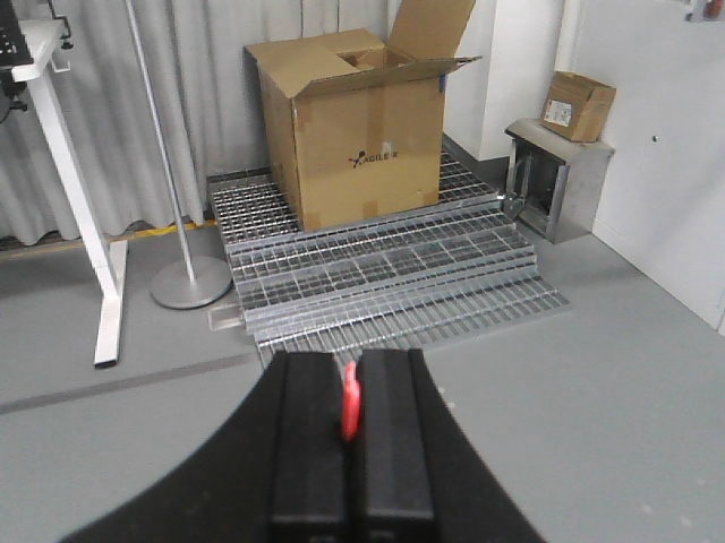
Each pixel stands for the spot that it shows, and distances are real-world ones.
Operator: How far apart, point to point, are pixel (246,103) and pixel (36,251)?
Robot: 0.94 m
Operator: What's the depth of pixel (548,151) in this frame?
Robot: 1.89 m
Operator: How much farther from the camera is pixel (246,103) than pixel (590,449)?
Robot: 0.82 m
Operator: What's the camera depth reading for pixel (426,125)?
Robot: 1.71 m
